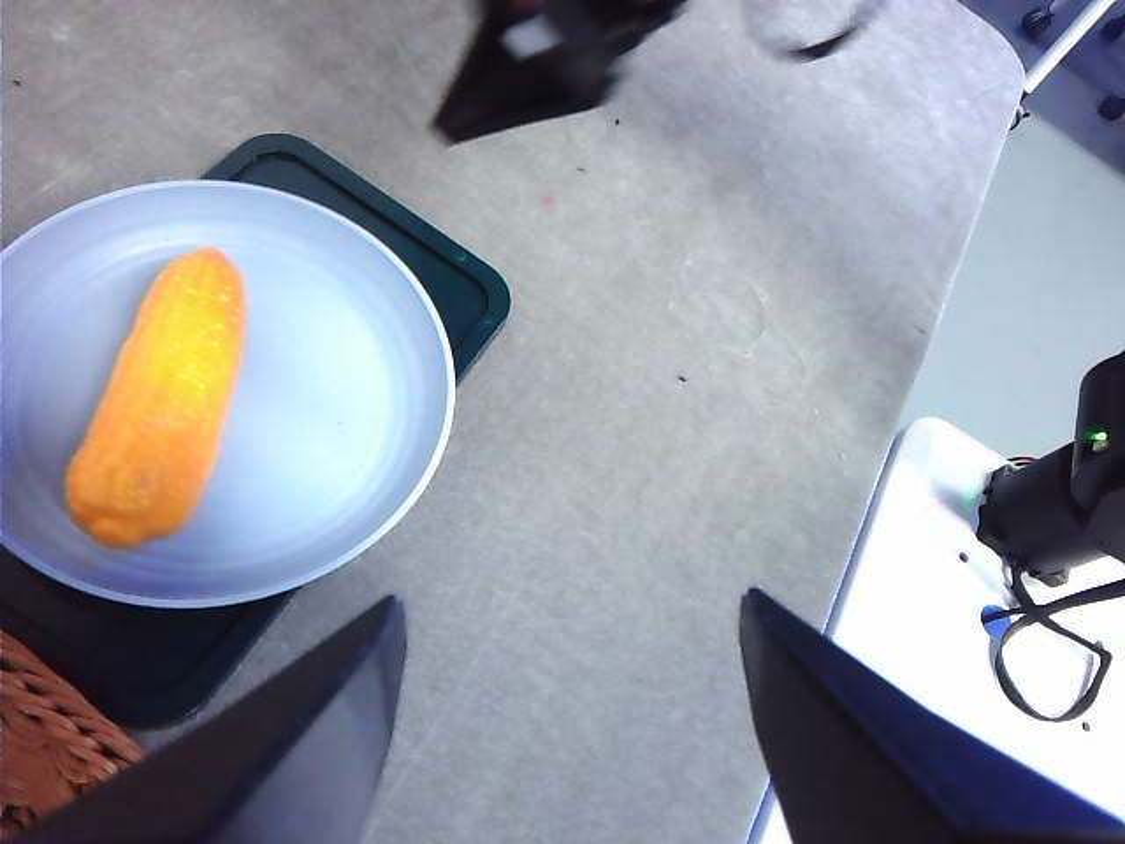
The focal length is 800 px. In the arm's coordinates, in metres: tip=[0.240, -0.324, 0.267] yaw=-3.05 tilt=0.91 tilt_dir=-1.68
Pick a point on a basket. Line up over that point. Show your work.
Basket: pixel (46, 756)
Where the gripper would land: (433, 788)
Error right in the picture ≈ -0.127 m
Error up in the picture ≈ 0.001 m
Picture right, in the arm's axes = (cos(yaw), sin(yaw)) = (cos(-3.05), sin(-3.05)) = (-0.996, -0.091)
Picture up, in the arm's axes = (-sin(yaw), cos(yaw)) = (0.091, -0.996)
Move = error right × picture right + error up × picture up = -0.127 × (-0.996, -0.091) + 0.001 × (0.091, -0.996) = (0.127, 0.011) m
Target = tip + move = (0.240, -0.324) + (0.127, 0.011) = (0.367, -0.313) m
Length of the move = √(0.127² + 0.011²) = 0.127 m
Already lined up (within 0.02 m)? 0.127 ≥ 0.02, so no
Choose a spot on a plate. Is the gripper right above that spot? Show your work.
Plate: pixel (336, 407)
Where the gripper would land: (433, 788)
Error right in the picture ≈ -0.062 m
Error up in the picture ≈ 0.160 m
Picture right, in the arm's axes = (cos(yaw), sin(yaw)) = (cos(-3.05), sin(-3.05)) = (-0.996, -0.091)
Picture up, in the arm's axes = (-sin(yaw), cos(yaw)) = (0.091, -0.996)
Move = error right × picture right + error up × picture up = -0.062 × (-0.996, -0.091) + 0.160 × (0.091, -0.996) = (0.076, -0.154) m
Target = tip + move = (0.240, -0.324) + (0.076, -0.154) = (0.316, -0.478) m
Length of the move = √(0.076² + (-0.154)²) = 0.172 m
Lined up (within 0.02 m)? 0.172 ≥ 0.02, so no
